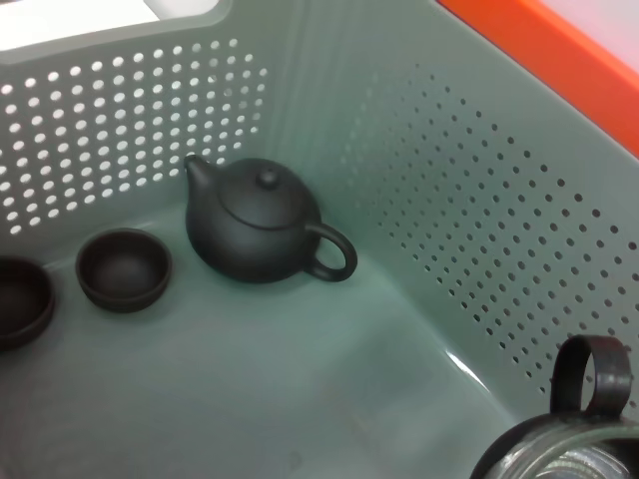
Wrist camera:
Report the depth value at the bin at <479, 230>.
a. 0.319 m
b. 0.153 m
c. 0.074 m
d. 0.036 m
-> a.
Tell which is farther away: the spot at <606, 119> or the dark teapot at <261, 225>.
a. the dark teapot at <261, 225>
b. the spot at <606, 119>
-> a.
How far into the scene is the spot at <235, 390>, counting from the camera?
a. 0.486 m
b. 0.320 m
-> b.
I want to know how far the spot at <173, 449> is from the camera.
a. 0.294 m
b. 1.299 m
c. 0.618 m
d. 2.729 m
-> a.
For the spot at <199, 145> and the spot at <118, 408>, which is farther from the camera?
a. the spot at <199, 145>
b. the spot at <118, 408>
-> a.
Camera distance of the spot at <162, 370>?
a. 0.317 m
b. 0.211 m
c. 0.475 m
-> a.
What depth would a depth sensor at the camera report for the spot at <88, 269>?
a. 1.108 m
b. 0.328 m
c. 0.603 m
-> b.
